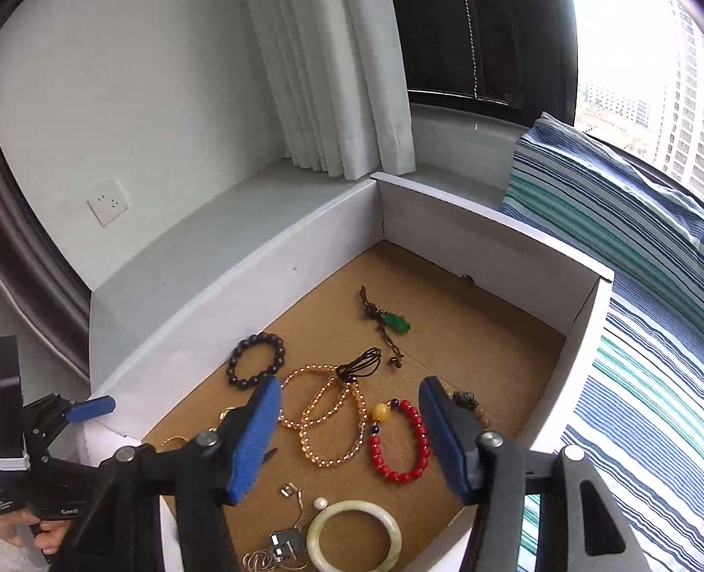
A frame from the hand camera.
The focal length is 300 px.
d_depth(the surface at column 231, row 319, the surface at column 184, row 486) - 252 millimeters
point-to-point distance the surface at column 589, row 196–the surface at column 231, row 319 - 509 millimeters
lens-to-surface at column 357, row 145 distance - 509 millimeters
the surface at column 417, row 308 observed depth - 292 millimeters
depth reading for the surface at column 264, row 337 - 303 millimeters
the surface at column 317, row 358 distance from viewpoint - 273 millimeters
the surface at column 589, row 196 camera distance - 315 millimeters
